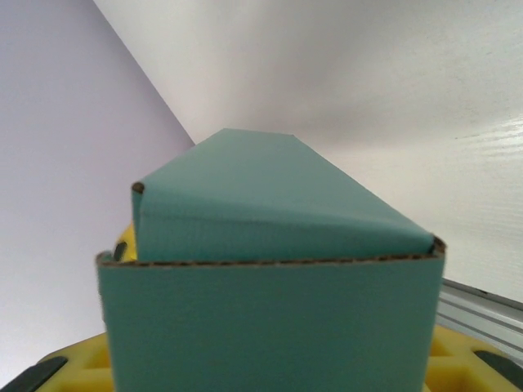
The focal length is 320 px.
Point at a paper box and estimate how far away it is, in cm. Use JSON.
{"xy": [276, 279], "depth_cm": 4.6}
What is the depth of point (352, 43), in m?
0.207
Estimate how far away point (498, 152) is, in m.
0.176
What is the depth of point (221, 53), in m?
0.352
